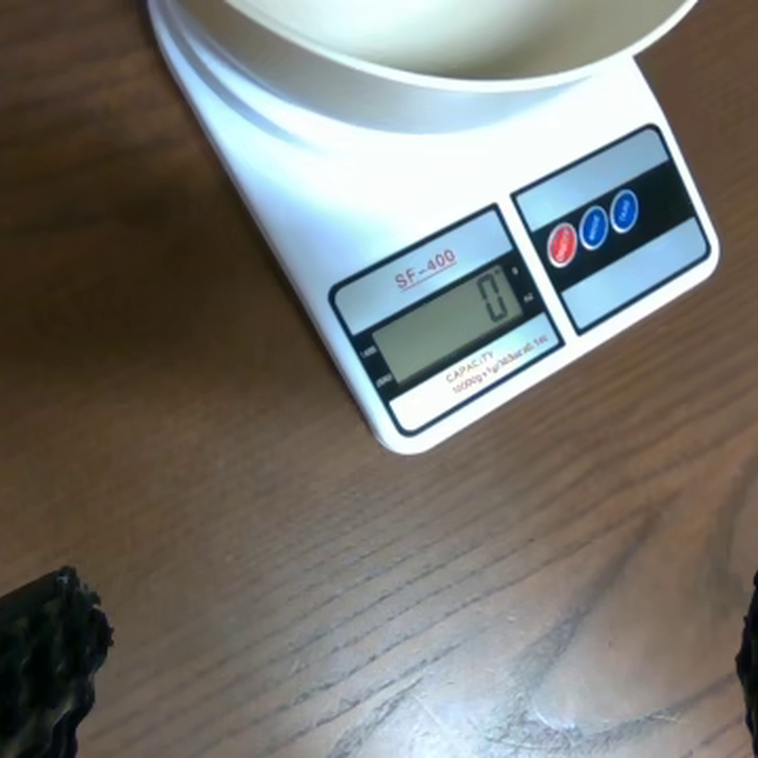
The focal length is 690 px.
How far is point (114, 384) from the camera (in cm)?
22.0
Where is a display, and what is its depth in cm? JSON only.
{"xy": [468, 314], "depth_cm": 23.2}
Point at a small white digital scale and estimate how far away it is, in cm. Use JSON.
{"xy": [481, 245], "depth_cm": 23.3}
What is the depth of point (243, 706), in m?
0.219
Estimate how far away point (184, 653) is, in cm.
21.6
